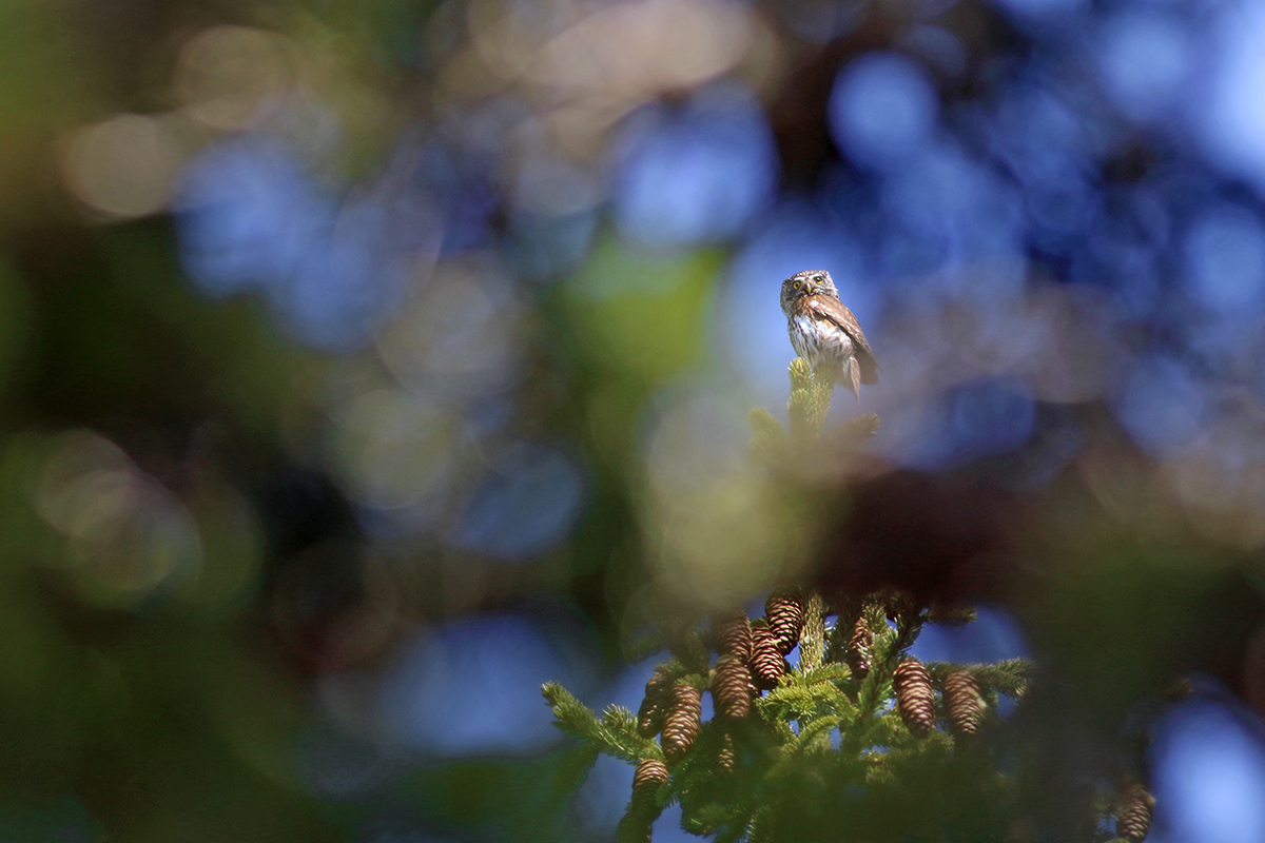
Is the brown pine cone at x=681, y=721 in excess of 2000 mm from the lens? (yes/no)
no

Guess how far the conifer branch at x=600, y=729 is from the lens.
1038 mm

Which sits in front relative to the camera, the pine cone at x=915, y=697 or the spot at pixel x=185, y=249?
the spot at pixel x=185, y=249

